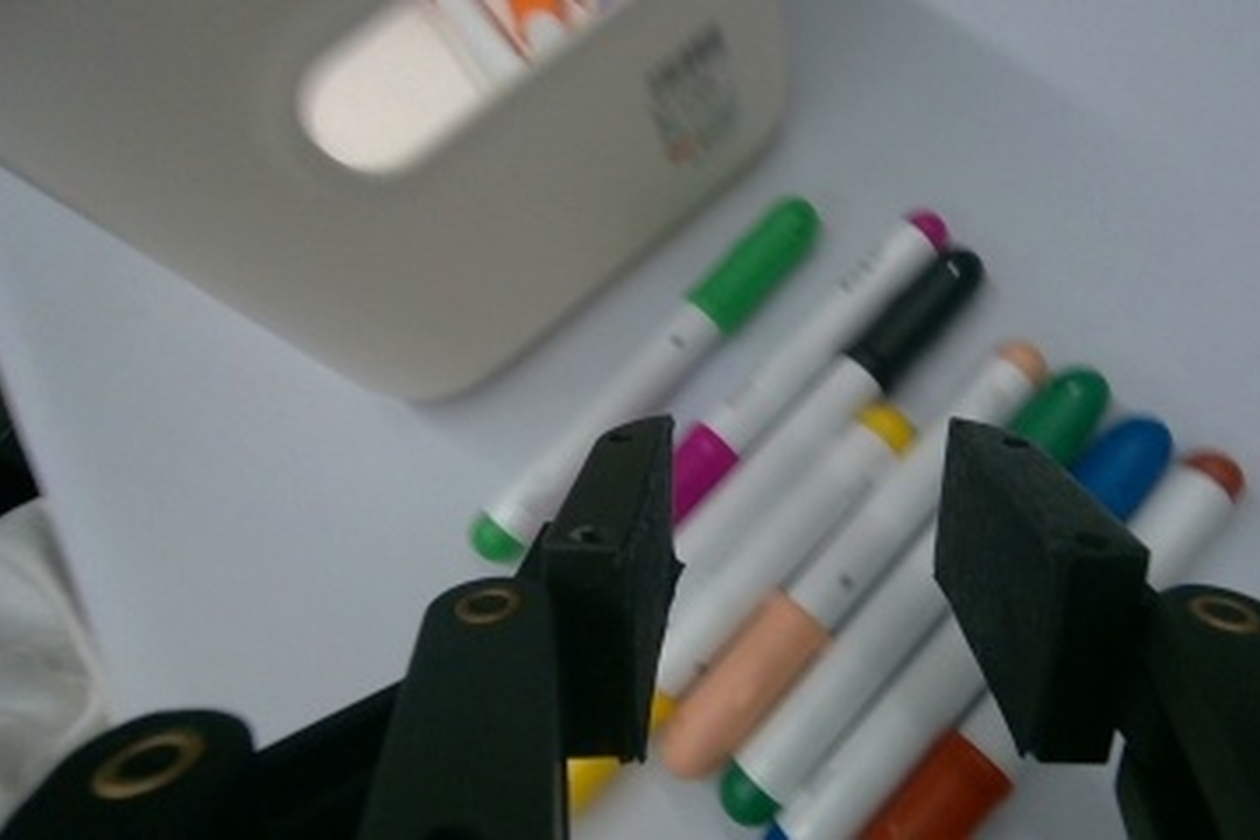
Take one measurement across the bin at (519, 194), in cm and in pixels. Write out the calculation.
Physical size ≈ 15.0 cm
Edge pixels: (61, 201), (705, 201)
Apparent size = 705 - 61 = 644 px
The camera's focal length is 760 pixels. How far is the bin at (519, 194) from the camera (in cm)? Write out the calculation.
Depth = focal length × physical size / apparent size = 760 × 15.0 / 644 = 17.7 cm
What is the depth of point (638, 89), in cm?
18.5
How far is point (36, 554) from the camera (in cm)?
33.3
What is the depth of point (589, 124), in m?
0.182
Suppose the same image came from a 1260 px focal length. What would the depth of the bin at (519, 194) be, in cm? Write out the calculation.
Depth = focal length × physical size / apparent size = 1260 × 15.0 / 644 = 29.3 cm
